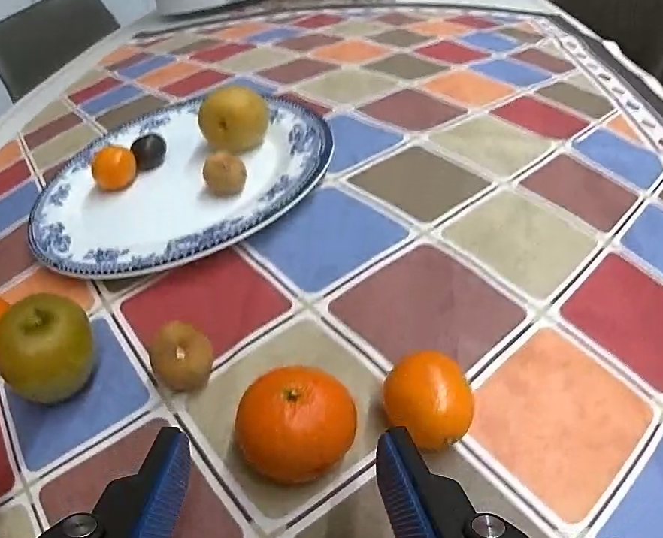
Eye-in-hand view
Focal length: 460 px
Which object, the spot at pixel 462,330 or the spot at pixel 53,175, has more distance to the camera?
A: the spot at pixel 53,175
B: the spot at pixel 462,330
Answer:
A
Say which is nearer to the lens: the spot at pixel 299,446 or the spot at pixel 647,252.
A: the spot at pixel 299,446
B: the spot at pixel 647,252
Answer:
A
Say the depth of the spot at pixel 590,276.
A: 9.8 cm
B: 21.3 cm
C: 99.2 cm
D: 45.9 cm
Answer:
B
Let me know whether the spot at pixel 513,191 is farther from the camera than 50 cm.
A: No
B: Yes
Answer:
A
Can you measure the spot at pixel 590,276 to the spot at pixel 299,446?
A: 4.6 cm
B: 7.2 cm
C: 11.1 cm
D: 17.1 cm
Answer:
D
